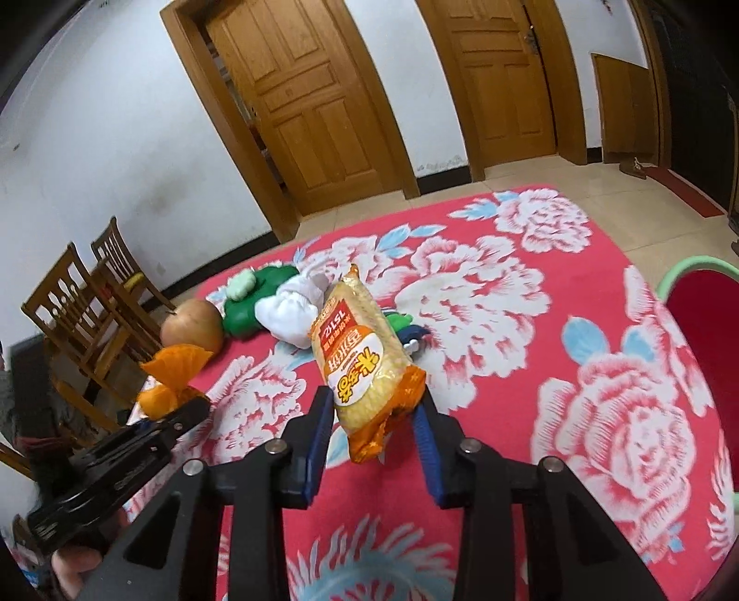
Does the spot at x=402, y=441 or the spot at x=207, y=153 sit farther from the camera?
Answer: The spot at x=207, y=153
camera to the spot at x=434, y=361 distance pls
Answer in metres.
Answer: 0.18 m
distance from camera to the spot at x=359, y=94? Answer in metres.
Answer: 1.32 m
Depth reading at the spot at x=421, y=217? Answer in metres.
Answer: 0.31 m
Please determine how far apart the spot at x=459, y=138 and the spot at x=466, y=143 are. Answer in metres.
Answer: 0.05 m
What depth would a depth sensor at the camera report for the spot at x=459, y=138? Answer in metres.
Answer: 1.38 m
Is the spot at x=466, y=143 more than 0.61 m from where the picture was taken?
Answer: Yes
